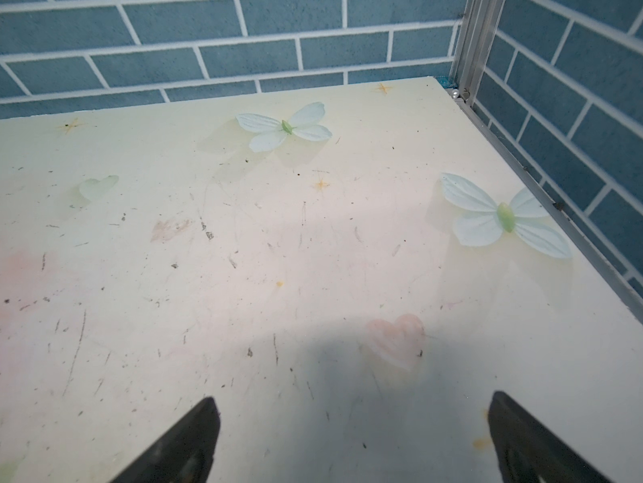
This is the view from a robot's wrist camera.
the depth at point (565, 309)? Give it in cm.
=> About 16.2 centimeters.
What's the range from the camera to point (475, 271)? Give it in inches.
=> The depth is 7.3 inches.
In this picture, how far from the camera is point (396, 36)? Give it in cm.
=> Maybe 36.8 centimeters.
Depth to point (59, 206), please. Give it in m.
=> That's 0.265 meters.
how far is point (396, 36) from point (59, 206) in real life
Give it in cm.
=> About 41.6 centimeters.
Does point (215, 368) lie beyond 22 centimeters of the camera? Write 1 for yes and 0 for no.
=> 0
